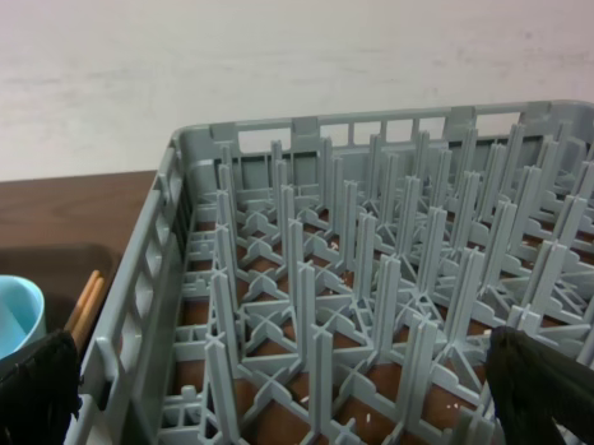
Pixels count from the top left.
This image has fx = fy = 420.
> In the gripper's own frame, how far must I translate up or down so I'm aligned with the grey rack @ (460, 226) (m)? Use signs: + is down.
0.096
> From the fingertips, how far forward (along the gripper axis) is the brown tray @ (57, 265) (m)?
0.282
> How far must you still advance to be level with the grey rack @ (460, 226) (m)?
0.269
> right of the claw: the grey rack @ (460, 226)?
Yes.
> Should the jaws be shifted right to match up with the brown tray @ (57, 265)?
No.
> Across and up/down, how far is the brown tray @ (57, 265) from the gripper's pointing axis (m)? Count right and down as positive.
[-0.219, 0.149]
